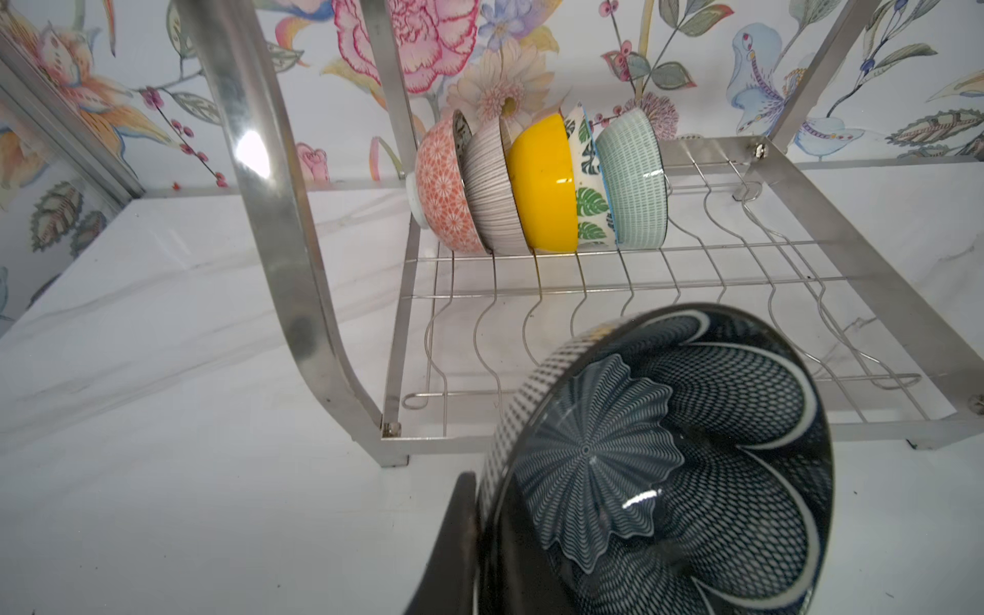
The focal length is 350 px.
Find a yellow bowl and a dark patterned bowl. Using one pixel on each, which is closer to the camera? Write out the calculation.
Yellow bowl: pixel (538, 159), depth ≈ 25.5 cm
Dark patterned bowl: pixel (661, 447), depth ≈ 12.5 cm
Depths: 12.5 < 25.5
Closer: dark patterned bowl
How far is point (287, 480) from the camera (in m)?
0.249
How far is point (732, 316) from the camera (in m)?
0.091
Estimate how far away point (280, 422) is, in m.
0.275
